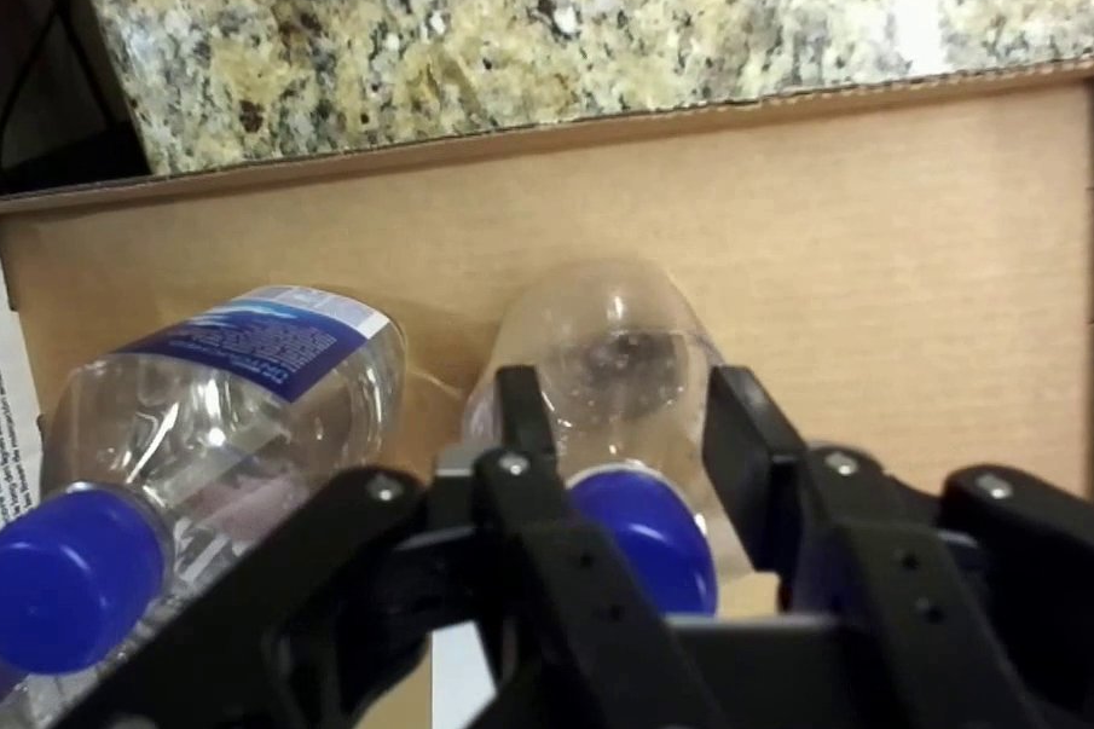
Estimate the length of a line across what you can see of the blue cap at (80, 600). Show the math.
Actual size ≈ 2.9 cm
Edge pixels: (17, 518), (115, 645)
Size in pixels = √((115 - 17)² + (645 - 518)²) = 160 px
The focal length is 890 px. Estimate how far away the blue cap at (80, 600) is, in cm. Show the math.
Depth = focal length × actual size / size in pixels = 890 × 2.9 / 160 = 16.1 cm
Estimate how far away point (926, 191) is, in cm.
29.6
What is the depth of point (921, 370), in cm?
30.9
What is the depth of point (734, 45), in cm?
29.6
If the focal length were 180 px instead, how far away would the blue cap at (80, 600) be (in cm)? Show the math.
Depth = focal length × actual size / size in pixels = 180 × 2.9 / 160 = 3.3 cm
